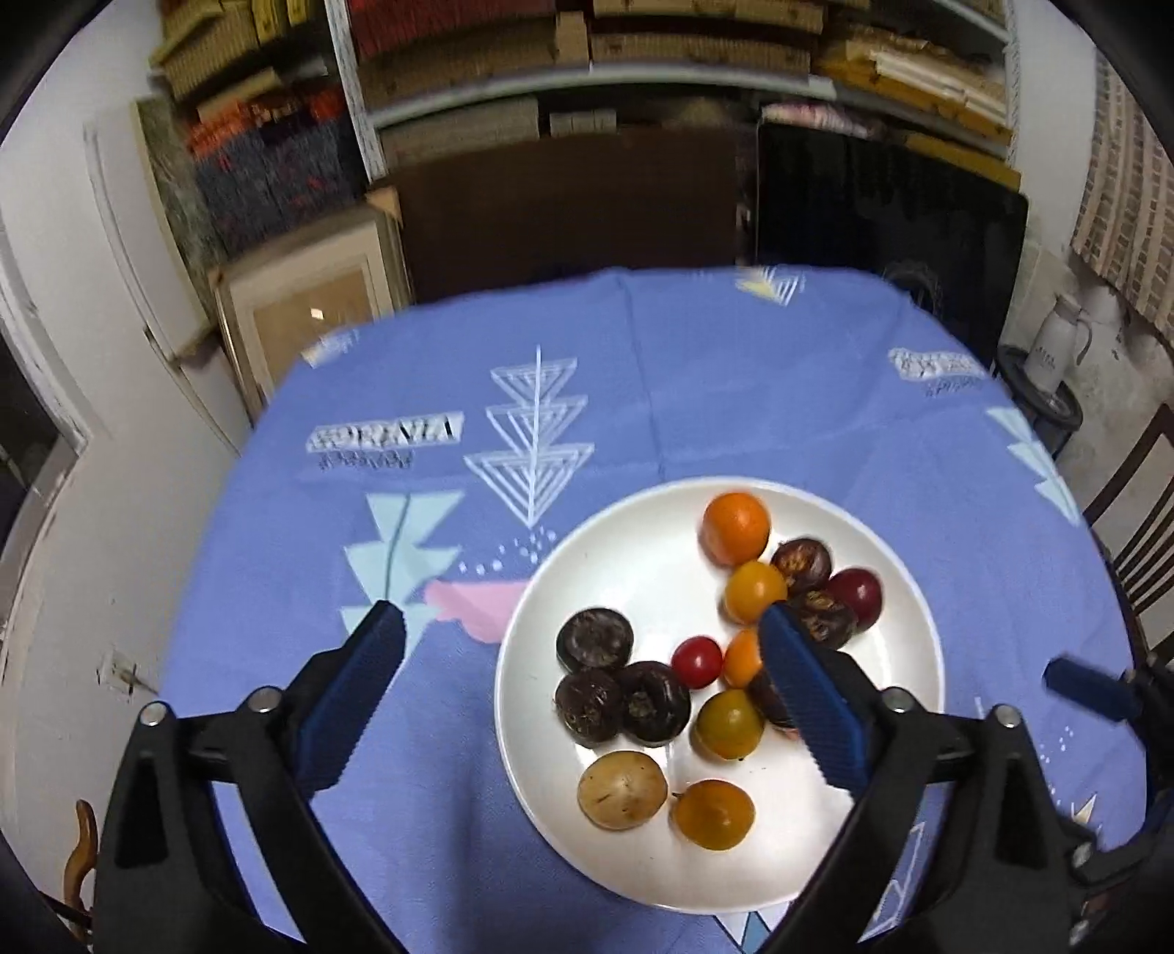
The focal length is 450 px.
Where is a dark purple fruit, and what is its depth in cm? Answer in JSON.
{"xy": [596, 637], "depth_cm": 23.2}
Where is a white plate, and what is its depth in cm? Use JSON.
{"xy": [637, 561], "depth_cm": 27.8}
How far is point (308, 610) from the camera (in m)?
0.287
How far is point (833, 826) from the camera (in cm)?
15.9
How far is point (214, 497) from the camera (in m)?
1.032
